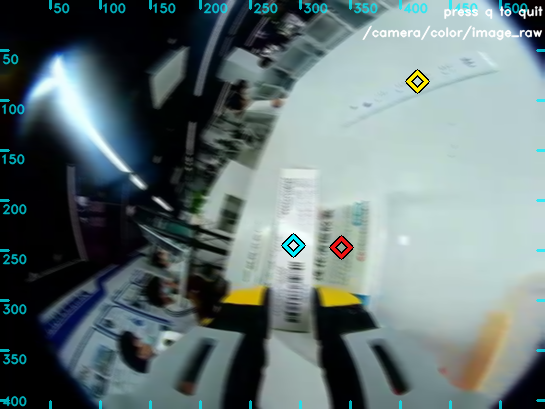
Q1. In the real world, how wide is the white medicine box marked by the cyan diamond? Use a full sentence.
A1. A gripper closing on the white medicine box marked by the cyan diamond needs an opening of about 27 millimetres.

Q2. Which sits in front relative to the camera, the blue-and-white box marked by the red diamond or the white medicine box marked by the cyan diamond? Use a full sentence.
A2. Looking at the blue-and-white box marked by the red diamond and the white medicine box marked by the cyan diamond, what sits nearer the lens is the white medicine box.

